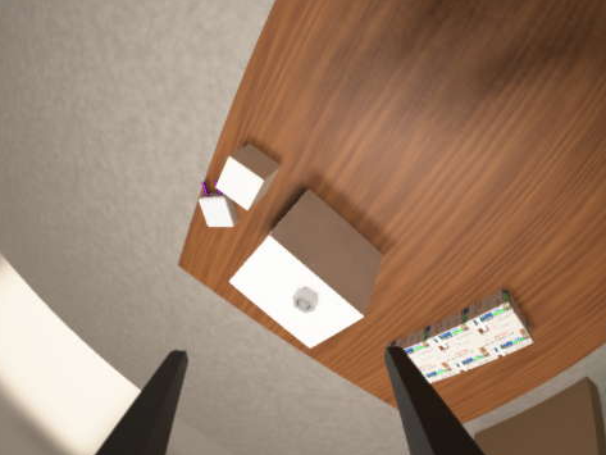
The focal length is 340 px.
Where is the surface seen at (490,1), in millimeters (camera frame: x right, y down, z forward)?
(149, -174, 196)

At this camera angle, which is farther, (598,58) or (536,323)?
(536,323)

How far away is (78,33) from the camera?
138.6cm

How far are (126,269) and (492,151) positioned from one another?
2565mm

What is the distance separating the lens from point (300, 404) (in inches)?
92.81

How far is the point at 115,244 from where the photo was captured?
2.189m

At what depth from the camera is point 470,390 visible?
403 millimetres

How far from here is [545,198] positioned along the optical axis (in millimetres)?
255

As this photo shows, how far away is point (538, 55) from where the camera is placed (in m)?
0.202

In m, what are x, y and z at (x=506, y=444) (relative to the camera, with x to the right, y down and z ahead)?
(1.278, 1.304, 1.526)

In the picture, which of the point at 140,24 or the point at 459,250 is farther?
the point at 140,24

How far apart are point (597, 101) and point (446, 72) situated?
139mm

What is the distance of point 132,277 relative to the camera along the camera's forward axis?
232.3 centimetres

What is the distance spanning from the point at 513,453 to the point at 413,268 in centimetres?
202.8

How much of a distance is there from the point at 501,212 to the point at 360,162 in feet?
0.465

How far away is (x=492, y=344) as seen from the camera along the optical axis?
1.064ft

